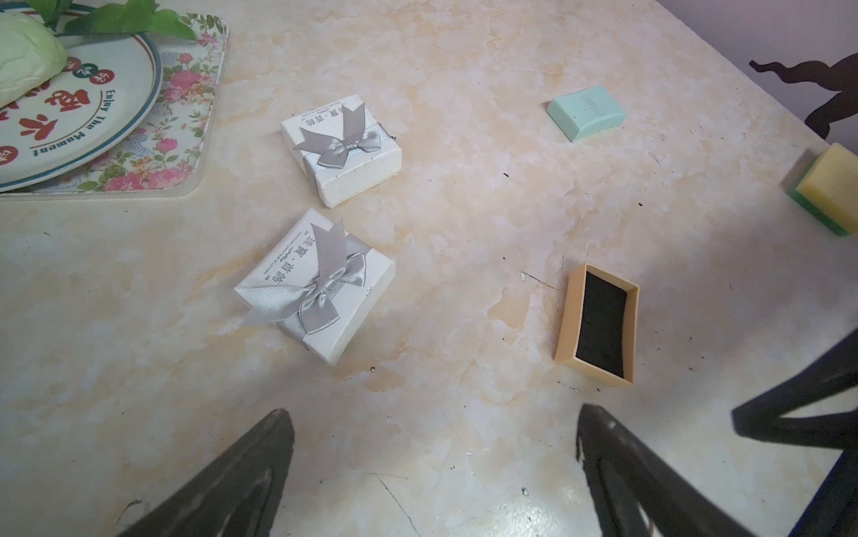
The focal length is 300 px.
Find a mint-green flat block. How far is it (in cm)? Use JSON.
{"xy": [586, 112], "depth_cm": 34.2}
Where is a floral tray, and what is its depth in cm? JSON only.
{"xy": [204, 115], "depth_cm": 27.9}
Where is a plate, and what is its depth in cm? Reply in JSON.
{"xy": [120, 60], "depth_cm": 27.4}
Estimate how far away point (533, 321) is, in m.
0.249
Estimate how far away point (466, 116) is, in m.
0.335
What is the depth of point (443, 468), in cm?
19.6
